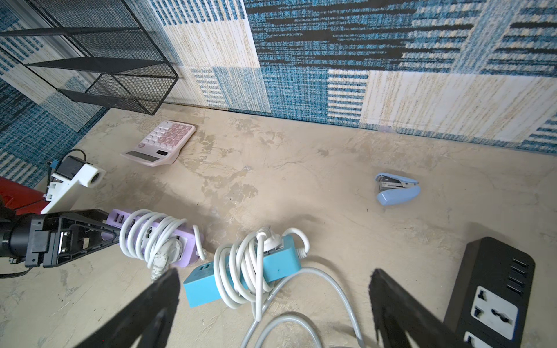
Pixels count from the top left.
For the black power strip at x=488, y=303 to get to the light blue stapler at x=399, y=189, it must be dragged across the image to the left.
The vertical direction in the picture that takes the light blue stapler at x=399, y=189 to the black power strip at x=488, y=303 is down.
